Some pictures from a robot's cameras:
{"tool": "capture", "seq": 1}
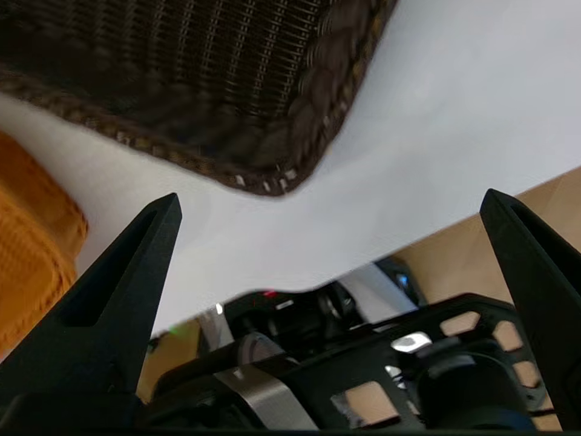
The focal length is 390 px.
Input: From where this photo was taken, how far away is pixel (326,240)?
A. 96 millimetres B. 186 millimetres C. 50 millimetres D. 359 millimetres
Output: D
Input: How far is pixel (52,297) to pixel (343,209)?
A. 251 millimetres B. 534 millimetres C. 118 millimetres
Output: A
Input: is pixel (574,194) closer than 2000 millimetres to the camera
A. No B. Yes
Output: B
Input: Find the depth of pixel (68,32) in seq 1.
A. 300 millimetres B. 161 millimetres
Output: A
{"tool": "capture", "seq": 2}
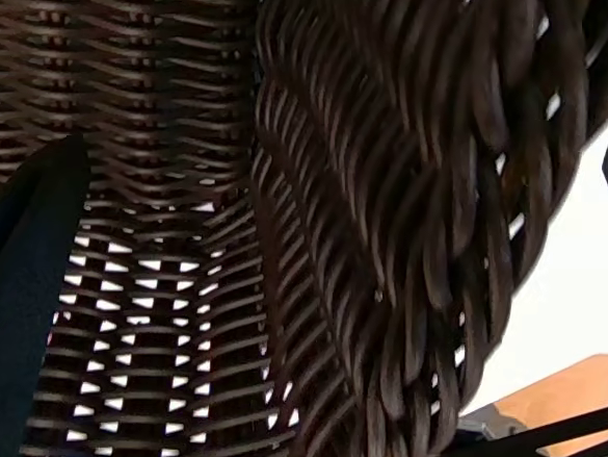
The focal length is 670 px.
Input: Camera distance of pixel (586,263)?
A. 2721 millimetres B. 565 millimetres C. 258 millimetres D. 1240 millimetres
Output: C
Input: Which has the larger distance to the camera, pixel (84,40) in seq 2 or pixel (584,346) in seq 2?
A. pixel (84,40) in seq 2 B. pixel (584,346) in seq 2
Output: B
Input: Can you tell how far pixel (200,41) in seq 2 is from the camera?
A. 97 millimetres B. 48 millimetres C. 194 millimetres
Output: C
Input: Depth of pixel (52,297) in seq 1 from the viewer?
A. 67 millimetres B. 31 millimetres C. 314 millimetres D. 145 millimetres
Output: C
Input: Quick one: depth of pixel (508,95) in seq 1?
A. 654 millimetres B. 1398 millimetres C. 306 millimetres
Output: C
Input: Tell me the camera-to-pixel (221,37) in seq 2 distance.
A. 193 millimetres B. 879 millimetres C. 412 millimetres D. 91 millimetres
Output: A
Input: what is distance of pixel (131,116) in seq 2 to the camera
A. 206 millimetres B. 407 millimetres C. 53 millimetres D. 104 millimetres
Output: A
